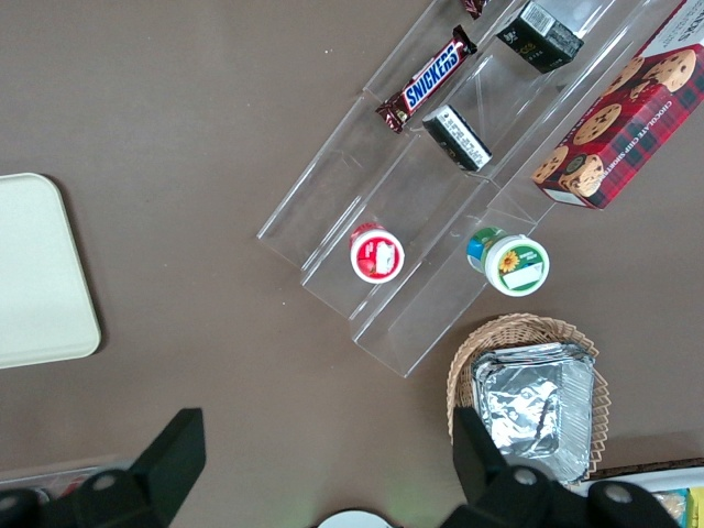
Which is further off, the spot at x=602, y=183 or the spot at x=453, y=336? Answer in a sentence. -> It's the spot at x=453, y=336.
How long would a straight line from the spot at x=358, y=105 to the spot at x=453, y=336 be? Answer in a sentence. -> It comes to 35.5 centimeters.
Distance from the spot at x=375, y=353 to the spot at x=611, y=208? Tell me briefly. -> Somewhere around 38.5 centimeters.
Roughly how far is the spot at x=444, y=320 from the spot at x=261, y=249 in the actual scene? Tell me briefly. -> Best guess: 26.4 centimeters.
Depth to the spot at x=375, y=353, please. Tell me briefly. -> 62.4 centimeters or so.
